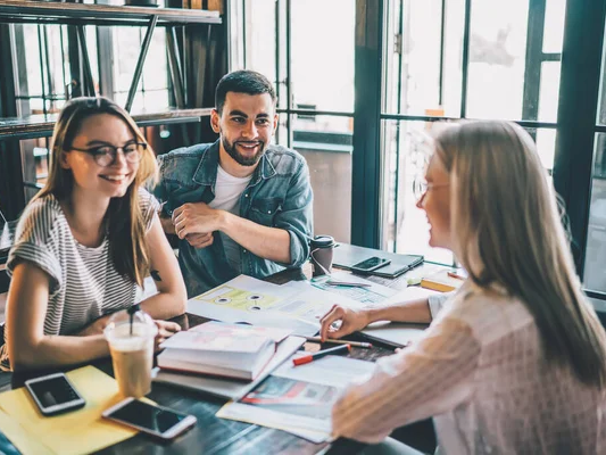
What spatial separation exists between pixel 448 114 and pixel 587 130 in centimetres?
56

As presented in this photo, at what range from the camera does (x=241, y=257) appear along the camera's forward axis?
207 centimetres

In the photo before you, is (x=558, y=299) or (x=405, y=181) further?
(x=405, y=181)

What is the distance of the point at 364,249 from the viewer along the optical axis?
2109mm

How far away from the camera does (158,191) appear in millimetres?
2177

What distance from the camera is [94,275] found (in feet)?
4.90

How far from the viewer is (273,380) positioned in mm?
1196

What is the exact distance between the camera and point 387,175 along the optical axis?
2.78 m

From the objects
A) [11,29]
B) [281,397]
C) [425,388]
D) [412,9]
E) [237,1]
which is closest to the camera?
[425,388]

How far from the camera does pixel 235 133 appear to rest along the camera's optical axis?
2059 mm

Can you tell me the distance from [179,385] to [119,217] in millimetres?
531

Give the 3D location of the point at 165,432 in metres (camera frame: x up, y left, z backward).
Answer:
(-0.33, 0.22, -1.01)

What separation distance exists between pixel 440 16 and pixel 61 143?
5.44 feet

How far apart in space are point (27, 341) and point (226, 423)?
0.47 m

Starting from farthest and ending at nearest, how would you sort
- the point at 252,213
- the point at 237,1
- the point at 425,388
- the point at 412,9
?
the point at 237,1
the point at 412,9
the point at 252,213
the point at 425,388

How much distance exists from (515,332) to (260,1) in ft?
8.34

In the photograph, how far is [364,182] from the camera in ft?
9.04

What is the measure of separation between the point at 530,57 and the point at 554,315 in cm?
171

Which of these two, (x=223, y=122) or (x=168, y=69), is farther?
(x=168, y=69)

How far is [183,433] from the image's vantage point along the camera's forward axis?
1.02 metres

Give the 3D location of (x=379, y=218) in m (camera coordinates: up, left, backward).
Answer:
(0.04, -0.34, -2.79)

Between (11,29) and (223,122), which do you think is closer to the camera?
(223,122)

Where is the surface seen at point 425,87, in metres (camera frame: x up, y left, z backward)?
(0.58, -0.51, -2.62)
